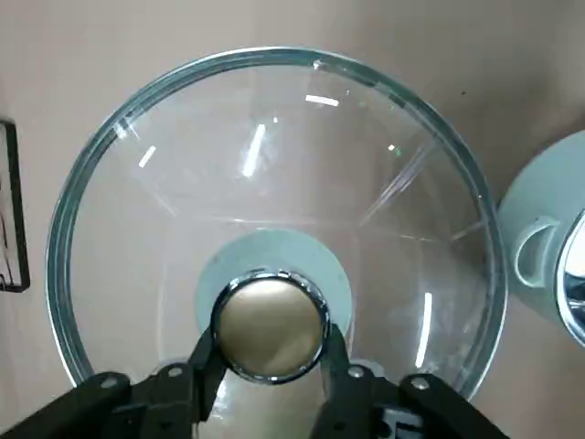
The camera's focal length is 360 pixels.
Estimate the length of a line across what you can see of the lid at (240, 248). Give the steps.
Real size ≈ 24.2 cm
Edge pixels: (46, 288), (490, 198)
Size in pixels = √((490 − 46)² + (288 − 198)²) = 453 px
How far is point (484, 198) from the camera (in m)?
0.19
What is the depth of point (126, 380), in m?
0.10
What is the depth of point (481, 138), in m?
0.43
